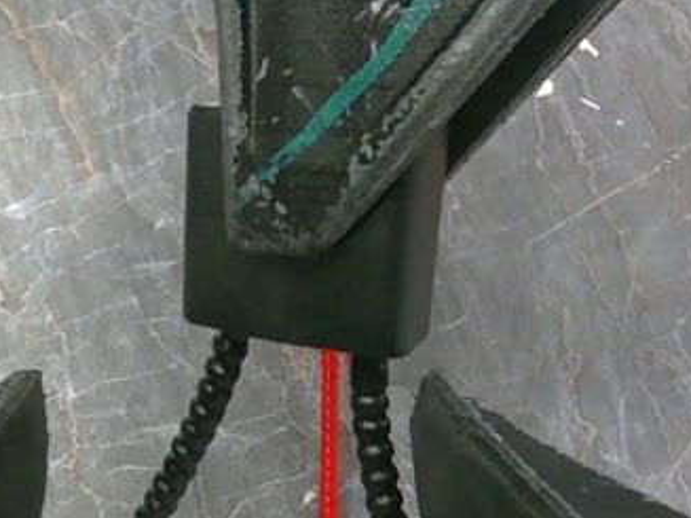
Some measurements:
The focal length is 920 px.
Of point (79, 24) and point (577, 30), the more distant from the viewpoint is point (79, 24).
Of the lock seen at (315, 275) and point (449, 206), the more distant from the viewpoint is point (449, 206).
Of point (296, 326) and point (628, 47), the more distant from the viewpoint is point (628, 47).
